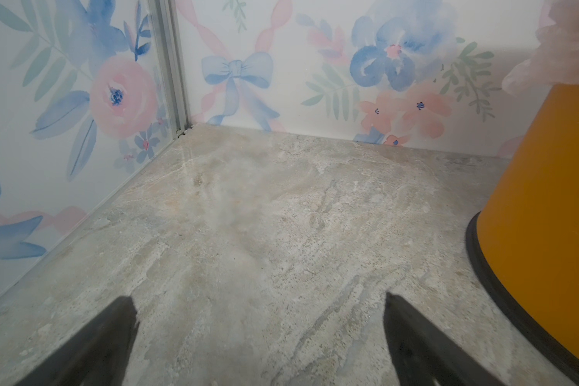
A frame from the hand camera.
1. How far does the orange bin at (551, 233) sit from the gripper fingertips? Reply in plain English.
The gap between the jaw tips and the orange bin is about 22.1 centimeters.
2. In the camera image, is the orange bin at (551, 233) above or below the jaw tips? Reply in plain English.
In the camera image, the orange bin at (551, 233) is above the jaw tips.
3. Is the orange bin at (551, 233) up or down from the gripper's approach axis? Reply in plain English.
In the gripper's own frame, pointing straight at the orange bin at (551, 233) requires the gripper to move down.
